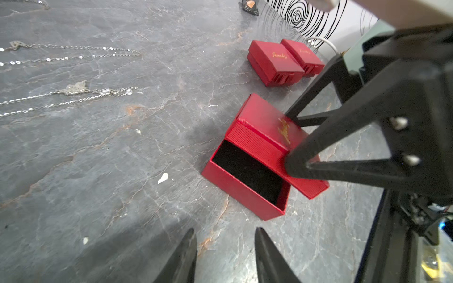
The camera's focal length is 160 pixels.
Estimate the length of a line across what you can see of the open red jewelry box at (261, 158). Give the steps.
True span ~ 8.6 cm
Edge pixels: (226, 132), (314, 197)
Apparent span = sqrt((314 - 226)**2 + (197 - 132)**2) = 109 px
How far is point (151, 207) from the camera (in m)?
0.134
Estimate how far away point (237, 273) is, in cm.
13.2
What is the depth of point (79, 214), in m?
0.115
